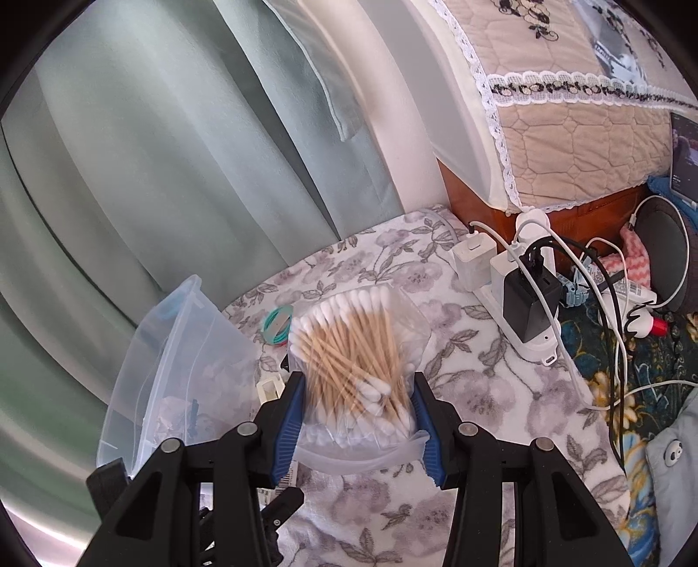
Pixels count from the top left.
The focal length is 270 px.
Is the point at x=400, y=387 more remote from the camera than the point at x=338, y=108?
nope
Determine the distance from the bagged cotton swabs seen at x=356, y=371 to the point at x=569, y=183. Give it in metres. Roughly is fine.
approximately 0.32 meters
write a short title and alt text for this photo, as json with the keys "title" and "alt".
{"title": "gripper holding cotton swabs", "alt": "a black and blue gripper holds a clear bag of cotton swabs above a floral cloth, with a clear plastic bin, green curtains and a cluster of plugs and cables nearby."}
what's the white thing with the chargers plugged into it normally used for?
it's a power strip, used to plug several devices into one outlet.
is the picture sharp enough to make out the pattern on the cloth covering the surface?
yes, it's clear enough to see the printed flowers and leaves on the cloth.
Which is farther from the spot the photo was taken from, the point at x=261, y=152 or the bagged cotton swabs seen at x=356, y=371?
the point at x=261, y=152
